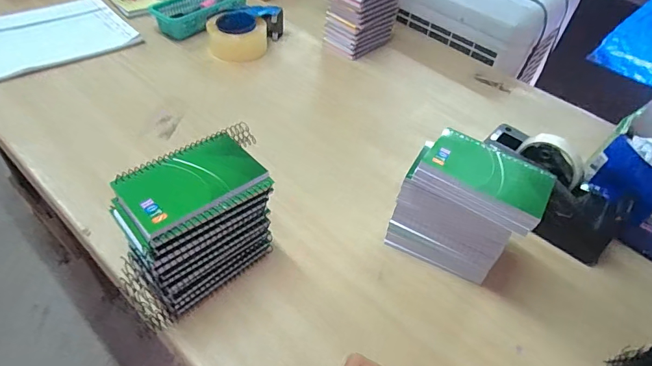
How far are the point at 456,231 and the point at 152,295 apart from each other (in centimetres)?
33.6

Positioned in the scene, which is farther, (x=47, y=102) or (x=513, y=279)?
(x=47, y=102)

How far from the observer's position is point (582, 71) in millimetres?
2142

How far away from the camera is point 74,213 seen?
0.539m

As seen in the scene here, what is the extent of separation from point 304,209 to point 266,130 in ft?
0.593

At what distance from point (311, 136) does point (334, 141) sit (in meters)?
0.041

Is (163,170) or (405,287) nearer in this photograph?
(163,170)

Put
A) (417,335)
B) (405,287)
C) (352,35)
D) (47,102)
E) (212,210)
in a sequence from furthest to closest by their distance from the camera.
(352,35)
(47,102)
(405,287)
(417,335)
(212,210)

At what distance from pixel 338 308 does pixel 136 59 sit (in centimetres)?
65.6

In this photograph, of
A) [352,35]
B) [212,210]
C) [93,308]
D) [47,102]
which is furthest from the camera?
[93,308]

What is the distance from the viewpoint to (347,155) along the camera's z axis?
0.699 m

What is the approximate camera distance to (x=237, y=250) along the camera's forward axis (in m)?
0.460

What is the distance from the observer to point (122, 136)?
26.25 inches

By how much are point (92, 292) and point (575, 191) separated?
60.80 inches

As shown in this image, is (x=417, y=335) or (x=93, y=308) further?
(x=93, y=308)

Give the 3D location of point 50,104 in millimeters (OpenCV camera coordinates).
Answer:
(-481, -138, 718)

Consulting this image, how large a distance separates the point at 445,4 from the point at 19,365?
1568mm

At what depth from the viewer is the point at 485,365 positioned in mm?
449

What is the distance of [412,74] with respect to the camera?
0.881 m

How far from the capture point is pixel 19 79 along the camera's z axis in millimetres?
747

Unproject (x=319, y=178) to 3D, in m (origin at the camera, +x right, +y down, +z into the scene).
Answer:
(-0.010, -0.008, 0.655)

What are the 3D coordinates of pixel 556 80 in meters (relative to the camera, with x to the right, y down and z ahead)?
(1.245, -0.555, 2.222)

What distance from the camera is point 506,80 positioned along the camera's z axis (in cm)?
90.6
